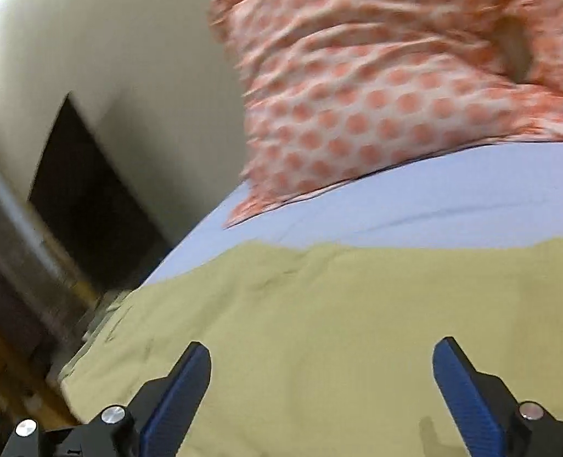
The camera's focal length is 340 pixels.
The surface at (45, 341) and the surface at (292, 112): distance, in centimetres? Just the number. 309.6
Depth of the surface at (45, 341) from the viewer, in centimetres? Just the number. 237.1
Which of the two, the surface at (85, 29) or the surface at (353, 420), is further from the camera? surface at (85, 29)
distance from camera to the surface at (242, 11), in centimetres? Just the number. 51.7
Which would the camera see as farther away: the surface at (292, 112) or the surface at (51, 107)? surface at (51, 107)
Please verify whether the lens is less than 45 centimeters from the surface at (376, 257). Write 1 for yes and 0 for no. 1
